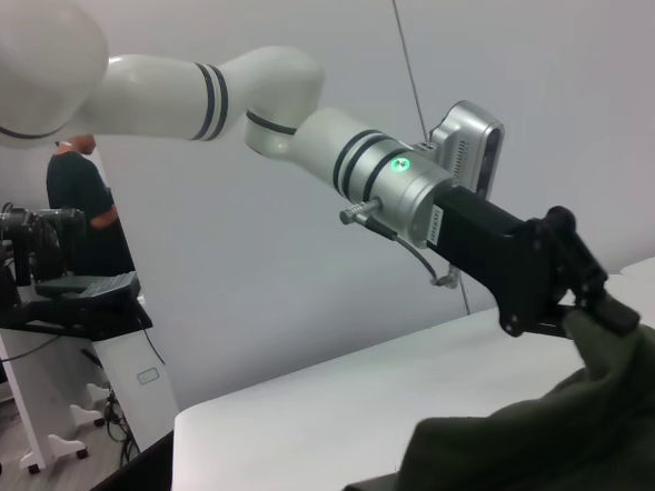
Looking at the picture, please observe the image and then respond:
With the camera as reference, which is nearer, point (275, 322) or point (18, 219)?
point (275, 322)

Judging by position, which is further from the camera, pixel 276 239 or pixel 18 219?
pixel 18 219

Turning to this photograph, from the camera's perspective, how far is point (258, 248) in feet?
2.835

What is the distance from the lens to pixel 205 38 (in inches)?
32.56

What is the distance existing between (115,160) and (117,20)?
165 mm

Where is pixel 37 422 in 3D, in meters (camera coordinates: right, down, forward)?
(-1.286, 0.787, 3.029)

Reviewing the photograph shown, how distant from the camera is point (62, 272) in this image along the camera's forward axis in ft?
6.461

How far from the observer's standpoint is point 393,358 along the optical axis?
79.7 cm

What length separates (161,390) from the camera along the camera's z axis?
66.35 inches

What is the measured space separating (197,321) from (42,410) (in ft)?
8.588

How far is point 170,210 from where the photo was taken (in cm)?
84.0

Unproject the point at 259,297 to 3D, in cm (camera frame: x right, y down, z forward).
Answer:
(-8.8, 6.7, 86.9)

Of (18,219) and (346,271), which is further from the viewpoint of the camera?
(18,219)

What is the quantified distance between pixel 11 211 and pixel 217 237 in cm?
90.4

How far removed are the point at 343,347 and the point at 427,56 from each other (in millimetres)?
399

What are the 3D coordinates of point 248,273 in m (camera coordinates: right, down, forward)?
(-0.101, 0.036, 0.864)

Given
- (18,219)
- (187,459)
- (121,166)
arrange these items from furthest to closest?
(18,219) > (121,166) > (187,459)

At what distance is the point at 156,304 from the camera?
849mm

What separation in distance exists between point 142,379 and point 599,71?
4.106 ft

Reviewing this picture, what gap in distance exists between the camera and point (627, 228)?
0.959 m

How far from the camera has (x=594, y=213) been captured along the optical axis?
0.948 m

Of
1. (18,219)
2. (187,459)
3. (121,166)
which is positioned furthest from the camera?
(18,219)
